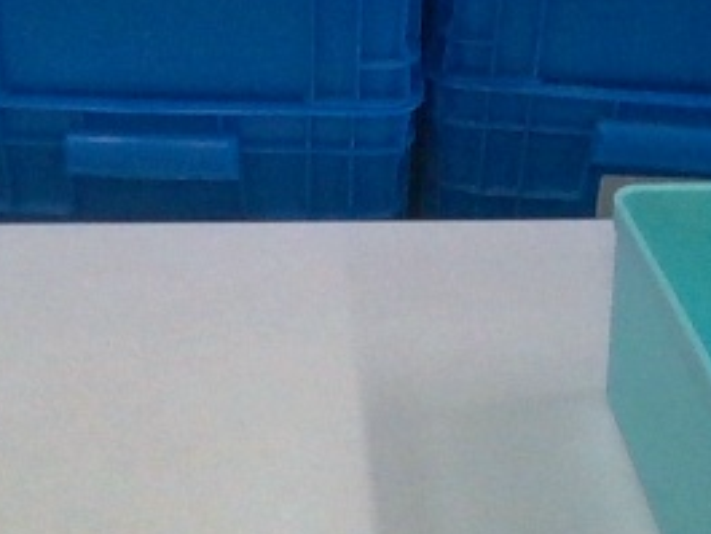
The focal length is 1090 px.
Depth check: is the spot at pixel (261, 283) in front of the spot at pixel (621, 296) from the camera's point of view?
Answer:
Nope.
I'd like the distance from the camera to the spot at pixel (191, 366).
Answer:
Approximately 510 mm.
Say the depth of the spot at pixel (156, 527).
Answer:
The camera is 424 mm from the spot at pixel (156, 527).
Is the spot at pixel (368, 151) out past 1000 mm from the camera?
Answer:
Nope.
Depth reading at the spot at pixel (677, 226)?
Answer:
The depth is 458 mm.
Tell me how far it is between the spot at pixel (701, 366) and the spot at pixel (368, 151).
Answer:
About 328 mm.
